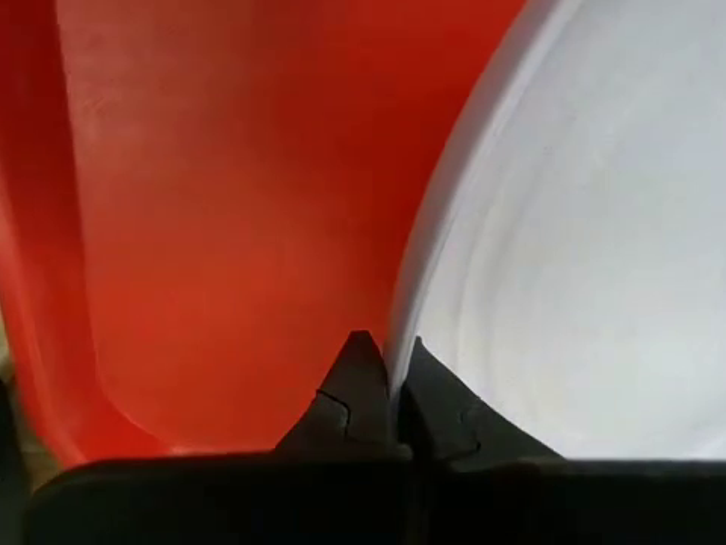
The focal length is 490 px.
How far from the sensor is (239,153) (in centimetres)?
17.1

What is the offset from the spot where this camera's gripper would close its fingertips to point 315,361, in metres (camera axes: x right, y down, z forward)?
(-0.028, 0.018, 0.103)

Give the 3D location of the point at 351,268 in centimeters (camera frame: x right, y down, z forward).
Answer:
(-0.5, -0.2, 19.5)

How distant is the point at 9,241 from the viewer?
14.9cm

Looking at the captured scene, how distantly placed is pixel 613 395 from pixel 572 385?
0.068ft

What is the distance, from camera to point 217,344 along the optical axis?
202mm

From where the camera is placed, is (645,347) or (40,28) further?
(645,347)

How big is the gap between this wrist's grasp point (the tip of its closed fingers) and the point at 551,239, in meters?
0.062

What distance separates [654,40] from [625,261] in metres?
0.064

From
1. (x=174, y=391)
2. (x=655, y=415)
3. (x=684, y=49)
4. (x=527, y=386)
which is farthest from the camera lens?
(x=174, y=391)

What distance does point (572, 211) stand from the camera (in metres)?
0.138

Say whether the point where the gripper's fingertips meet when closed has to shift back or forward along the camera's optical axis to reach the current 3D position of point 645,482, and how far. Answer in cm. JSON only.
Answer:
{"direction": "back", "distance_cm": 7.5}

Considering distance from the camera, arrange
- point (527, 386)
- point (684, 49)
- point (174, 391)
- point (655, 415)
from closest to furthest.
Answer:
1. point (684, 49)
2. point (527, 386)
3. point (655, 415)
4. point (174, 391)

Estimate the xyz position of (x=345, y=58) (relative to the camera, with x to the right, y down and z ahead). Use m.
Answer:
(-0.006, -0.071, 0.162)

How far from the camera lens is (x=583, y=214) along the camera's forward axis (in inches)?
5.52

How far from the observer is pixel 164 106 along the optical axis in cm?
16.0

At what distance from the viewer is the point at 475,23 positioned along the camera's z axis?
16.3cm

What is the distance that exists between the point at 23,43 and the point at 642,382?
0.742 ft

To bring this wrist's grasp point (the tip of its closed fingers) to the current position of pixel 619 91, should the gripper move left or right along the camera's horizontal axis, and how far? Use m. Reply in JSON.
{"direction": "right", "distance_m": 0.058}

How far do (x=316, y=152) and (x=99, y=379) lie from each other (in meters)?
0.128

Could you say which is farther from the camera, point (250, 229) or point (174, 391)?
point (174, 391)

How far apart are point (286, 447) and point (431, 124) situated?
0.465 feet

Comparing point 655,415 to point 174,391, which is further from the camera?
point 174,391

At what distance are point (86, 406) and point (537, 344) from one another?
0.571 ft

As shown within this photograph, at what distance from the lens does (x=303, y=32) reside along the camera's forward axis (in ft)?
0.513

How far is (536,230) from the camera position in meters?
0.136

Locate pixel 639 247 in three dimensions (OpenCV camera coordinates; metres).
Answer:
(0.086, -0.008, 0.154)
